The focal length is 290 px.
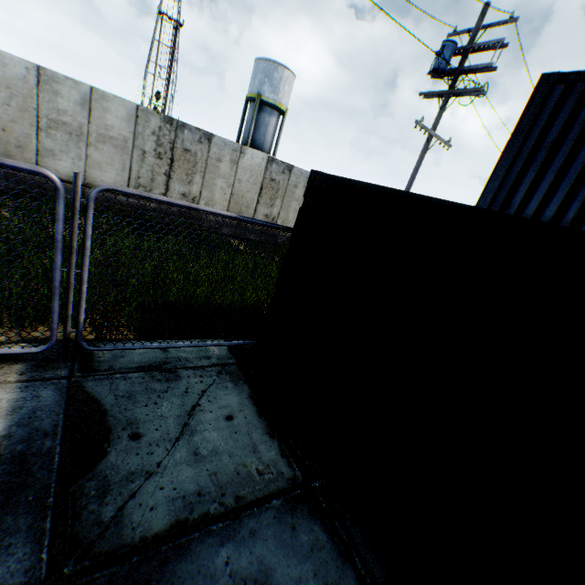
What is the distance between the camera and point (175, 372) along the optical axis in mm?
3949

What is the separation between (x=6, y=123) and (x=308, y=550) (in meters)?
12.1

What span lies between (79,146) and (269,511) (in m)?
11.3

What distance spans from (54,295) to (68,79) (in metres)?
8.95

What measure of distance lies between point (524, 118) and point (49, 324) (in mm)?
8726

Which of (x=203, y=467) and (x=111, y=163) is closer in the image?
(x=203, y=467)

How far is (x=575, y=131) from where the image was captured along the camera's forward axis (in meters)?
5.00

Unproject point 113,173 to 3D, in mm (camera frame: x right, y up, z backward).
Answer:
(-6043, 4034, -9891)

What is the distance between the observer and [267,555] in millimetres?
2354

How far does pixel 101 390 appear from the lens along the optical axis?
3.30 meters

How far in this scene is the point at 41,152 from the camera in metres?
8.79

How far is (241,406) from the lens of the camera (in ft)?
12.3

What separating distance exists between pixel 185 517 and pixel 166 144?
1115 cm

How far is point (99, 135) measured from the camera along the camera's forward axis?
9281 mm

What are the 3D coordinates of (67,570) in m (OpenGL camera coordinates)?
(-1.48, -1.83, -1.93)

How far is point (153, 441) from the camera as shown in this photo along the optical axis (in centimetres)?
294

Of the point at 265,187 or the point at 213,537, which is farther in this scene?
the point at 265,187

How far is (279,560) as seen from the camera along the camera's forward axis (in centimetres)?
234

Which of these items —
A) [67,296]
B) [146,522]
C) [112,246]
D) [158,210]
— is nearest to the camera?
[146,522]

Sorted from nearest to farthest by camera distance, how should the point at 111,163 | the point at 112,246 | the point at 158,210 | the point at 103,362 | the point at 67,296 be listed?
1. the point at 67,296
2. the point at 103,362
3. the point at 112,246
4. the point at 111,163
5. the point at 158,210

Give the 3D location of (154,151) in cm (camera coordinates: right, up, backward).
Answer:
(-479, 492, -1020)

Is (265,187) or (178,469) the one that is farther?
(265,187)

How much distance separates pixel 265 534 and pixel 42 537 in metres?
1.61
